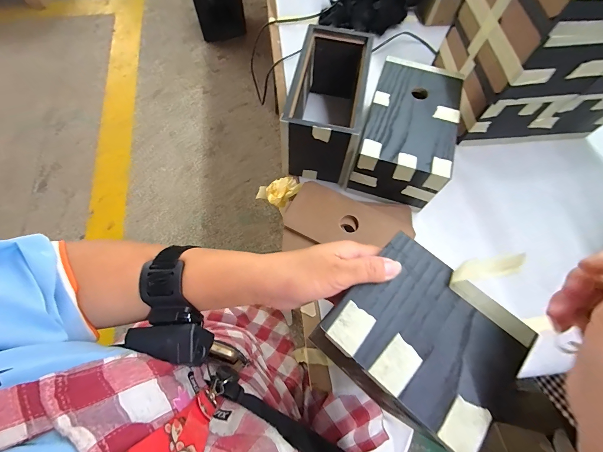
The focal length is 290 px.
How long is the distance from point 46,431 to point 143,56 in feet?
6.457

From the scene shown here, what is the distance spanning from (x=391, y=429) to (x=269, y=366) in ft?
0.705

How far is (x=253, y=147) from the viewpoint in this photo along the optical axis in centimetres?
140.5

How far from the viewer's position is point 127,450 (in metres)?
0.166

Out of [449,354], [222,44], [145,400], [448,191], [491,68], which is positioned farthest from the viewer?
[222,44]

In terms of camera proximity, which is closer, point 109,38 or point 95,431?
point 95,431

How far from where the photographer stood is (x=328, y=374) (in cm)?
40.8

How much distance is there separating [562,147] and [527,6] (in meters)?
0.297

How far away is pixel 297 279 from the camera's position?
9.00 inches

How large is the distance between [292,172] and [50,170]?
1389mm

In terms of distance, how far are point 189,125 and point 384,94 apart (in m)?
1.246

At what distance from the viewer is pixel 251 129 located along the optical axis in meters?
1.451

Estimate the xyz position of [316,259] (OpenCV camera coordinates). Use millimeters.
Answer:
(12, 27, 231)

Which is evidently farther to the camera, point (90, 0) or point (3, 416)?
point (90, 0)

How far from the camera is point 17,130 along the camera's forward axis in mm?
1529

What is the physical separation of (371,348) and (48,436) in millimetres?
198

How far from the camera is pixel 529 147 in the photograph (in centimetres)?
56.5

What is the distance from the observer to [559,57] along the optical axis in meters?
0.390

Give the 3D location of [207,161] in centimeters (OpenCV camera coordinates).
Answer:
(-43.7, -30.2, 136.7)

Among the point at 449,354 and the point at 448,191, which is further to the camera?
the point at 448,191

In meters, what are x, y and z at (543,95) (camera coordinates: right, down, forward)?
(0.374, -0.202, 0.453)

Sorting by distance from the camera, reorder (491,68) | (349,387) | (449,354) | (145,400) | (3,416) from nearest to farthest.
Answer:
(3,416) → (145,400) → (449,354) → (349,387) → (491,68)

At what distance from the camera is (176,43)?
1665 millimetres
